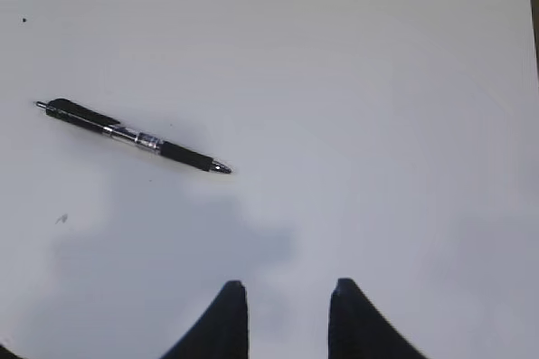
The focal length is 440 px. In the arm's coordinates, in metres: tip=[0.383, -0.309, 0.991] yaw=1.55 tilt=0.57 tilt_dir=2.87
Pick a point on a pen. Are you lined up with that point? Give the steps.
Pen: pixel (61, 108)
Where the gripper would land: (235, 269)
Gap right in the image ≈ -0.125 m
Gap up in the image ≈ 0.115 m
Image right, in the arm's axes = (cos(yaw), sin(yaw)) = (cos(1.55), sin(1.55)) = (0.021, 1.000)
Image up, in the arm's axes = (-sin(yaw), cos(yaw)) = (-1.000, 0.021)
Move = gap right × image right + gap up × image up = -0.125 × (0.021, 1.000) + 0.115 × (-1.000, 0.021) = (-0.118, -0.123) m
Target = tip + move = (0.383, -0.309) + (-0.118, -0.123) = (0.265, -0.432) m
Length of the move = √((-0.118)² + (-0.123)²) = 0.170 m
Lined up (within 0.02 m)? 0.170 ≥ 0.02, so no
